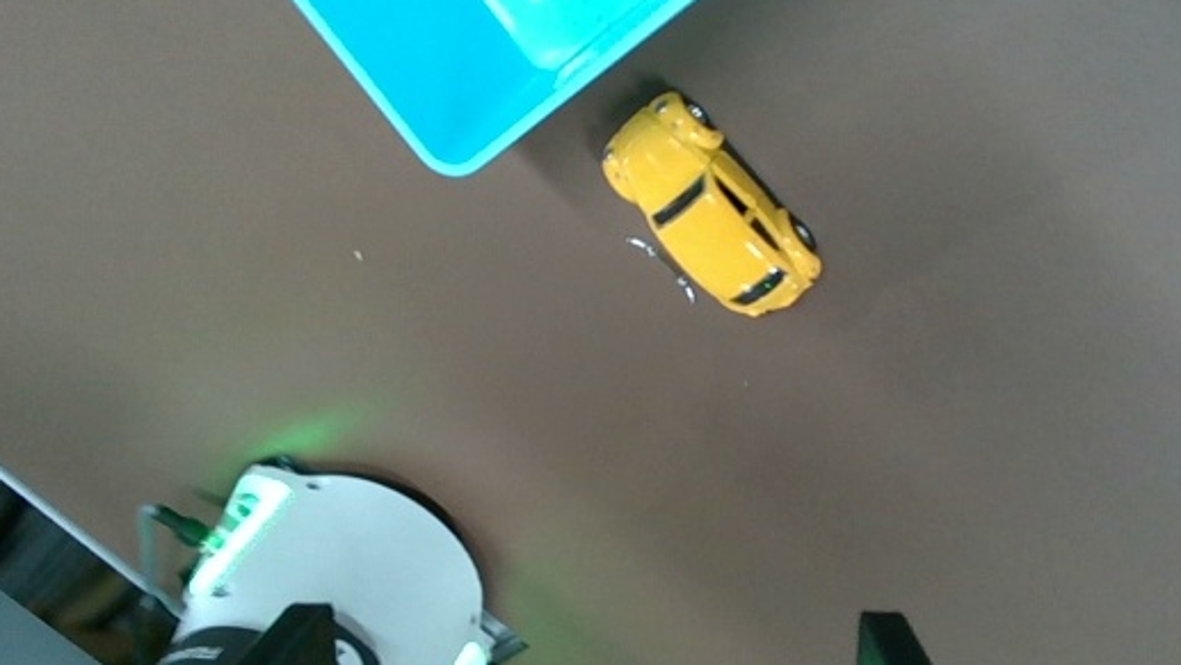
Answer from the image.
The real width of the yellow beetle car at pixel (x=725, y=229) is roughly 48 millimeters.
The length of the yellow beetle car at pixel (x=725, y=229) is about 103 millimeters.
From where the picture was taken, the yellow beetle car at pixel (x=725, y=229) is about 359 millimeters away.
